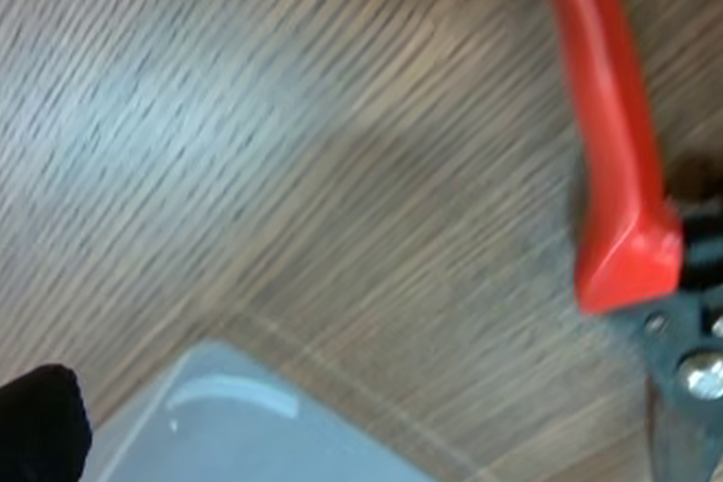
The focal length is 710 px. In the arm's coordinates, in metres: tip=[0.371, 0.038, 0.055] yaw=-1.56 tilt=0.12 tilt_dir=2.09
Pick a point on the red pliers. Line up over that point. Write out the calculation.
Red pliers: at (704, 274)
Going straight down, the gripper lands at: (462, 157)
Error right in the picture ~ 0.052 m
Error up in the picture ~ -0.018 m
Picture right, in the arm's axes = (cos(yaw), sin(yaw)) = (cos(-1.56), sin(-1.56)) = (0.011, -1.000)
Picture up, in the arm's axes = (-sin(yaw), cos(yaw)) = (1.000, 0.011)
Move = error right * picture right + error up * picture up = 0.052 * (0.011, -1.000) + (-0.018) * (1.000, 0.011) = (-0.017, -0.052) m
New position = tip + move = (0.371, 0.038) + (-0.017, -0.052) = (0.354, -0.014) m
Length of the move = sqrt((-0.017)**2 + (-0.052)**2) = 0.055 m
Lined up to begin with (within 0.02 m)? 0.055 >= 0.02, so no
